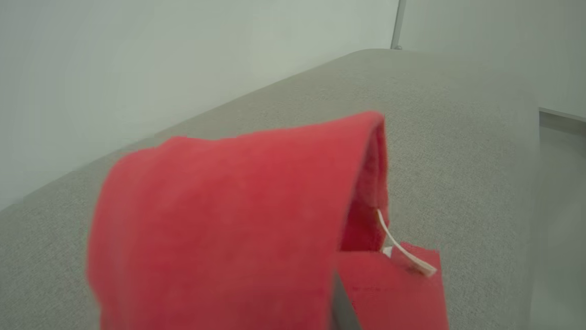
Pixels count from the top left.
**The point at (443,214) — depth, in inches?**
9.1 in

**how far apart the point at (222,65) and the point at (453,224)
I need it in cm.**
45.7 cm

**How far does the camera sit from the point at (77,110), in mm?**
348 mm

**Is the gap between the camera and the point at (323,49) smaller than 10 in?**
no

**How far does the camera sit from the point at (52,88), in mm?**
318 mm

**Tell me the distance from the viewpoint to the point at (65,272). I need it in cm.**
16.4 cm

